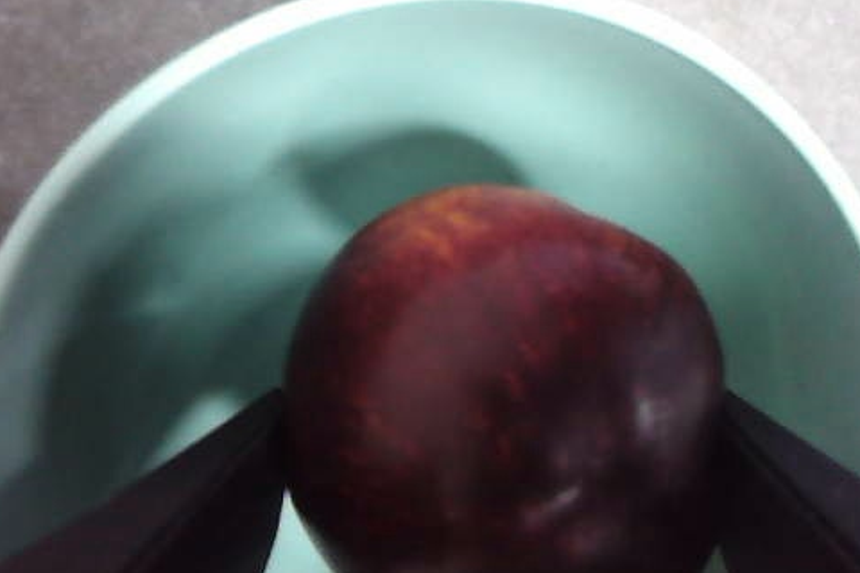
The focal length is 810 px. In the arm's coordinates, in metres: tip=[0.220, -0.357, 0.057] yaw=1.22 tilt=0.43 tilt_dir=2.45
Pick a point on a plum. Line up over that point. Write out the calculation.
Plum: at (504, 409)
Going straight down, the gripper lands at: (502, 407)
Gap right in the image: about -0.006 m
Gap up in the image: about 0.006 m
Image right, in the arm's axes = (cos(yaw), sin(yaw)) = (cos(1.22), sin(1.22)) = (0.344, 0.939)
Image up, in the arm's axes = (-sin(yaw), cos(yaw)) = (-0.939, 0.344)
Move = gap right * image right + gap up * image up = -0.006 * (0.344, 0.939) + 0.006 * (-0.939, 0.344) = (-0.008, -0.004) m
Target = tip + move = (0.220, -0.357) + (-0.008, -0.004) = (0.212, -0.361) m
Length of the move = sqrt((-0.008)^2 + (-0.004)^2) = 0.009 m
Lined up before the move (within 0.02 m)? 0.009 < 0.02, so yes
